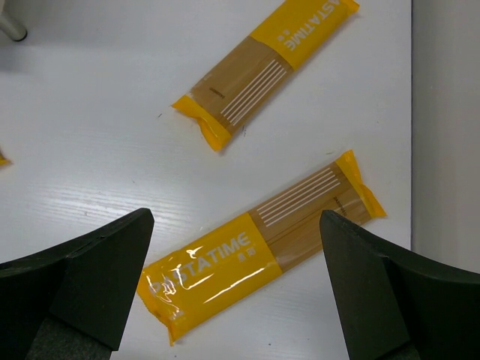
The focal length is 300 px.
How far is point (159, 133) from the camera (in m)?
0.397
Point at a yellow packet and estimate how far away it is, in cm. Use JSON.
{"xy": [185, 288], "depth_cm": 33.5}
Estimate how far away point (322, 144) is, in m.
0.396
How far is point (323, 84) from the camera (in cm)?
41.5
